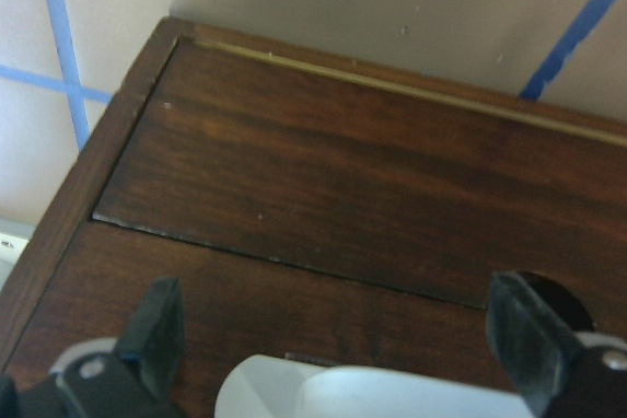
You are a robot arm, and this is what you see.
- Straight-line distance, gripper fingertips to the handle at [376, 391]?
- 1.8 in
